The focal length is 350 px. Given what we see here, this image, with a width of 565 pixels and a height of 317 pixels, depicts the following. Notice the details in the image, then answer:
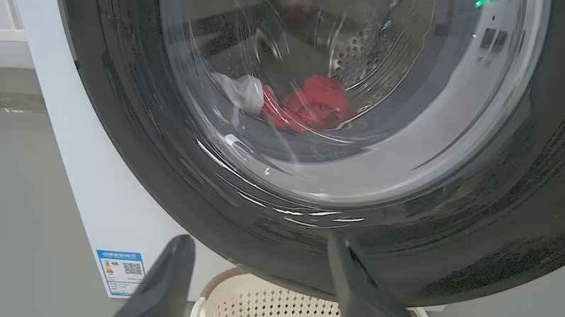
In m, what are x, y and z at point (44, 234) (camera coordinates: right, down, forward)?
(-0.486, 0.155, 0.683)

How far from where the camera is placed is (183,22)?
1.193ft

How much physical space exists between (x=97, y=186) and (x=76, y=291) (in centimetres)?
27.4

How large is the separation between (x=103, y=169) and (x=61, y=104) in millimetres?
88

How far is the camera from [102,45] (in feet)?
1.028

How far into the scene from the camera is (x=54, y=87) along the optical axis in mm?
365

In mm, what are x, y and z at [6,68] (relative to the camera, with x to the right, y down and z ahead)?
(-945, -309, 1159)

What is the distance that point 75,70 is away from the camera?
1.161 feet

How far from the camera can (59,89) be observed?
365 mm

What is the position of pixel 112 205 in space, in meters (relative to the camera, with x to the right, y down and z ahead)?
(-0.222, 0.062, 0.447)

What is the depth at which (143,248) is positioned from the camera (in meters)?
0.492

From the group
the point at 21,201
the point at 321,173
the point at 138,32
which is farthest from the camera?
the point at 21,201

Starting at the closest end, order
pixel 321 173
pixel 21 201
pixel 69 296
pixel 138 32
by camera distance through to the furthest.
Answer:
pixel 138 32
pixel 321 173
pixel 69 296
pixel 21 201

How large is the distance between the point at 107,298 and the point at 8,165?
55.0 centimetres

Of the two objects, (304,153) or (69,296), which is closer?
(304,153)

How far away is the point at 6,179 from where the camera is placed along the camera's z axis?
81.7 cm

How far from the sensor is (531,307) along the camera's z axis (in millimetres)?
632

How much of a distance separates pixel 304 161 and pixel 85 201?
287 mm

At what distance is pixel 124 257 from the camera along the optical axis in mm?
501

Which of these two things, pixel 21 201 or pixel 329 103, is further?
pixel 21 201

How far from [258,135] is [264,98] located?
0.175 ft

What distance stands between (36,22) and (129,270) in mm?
355
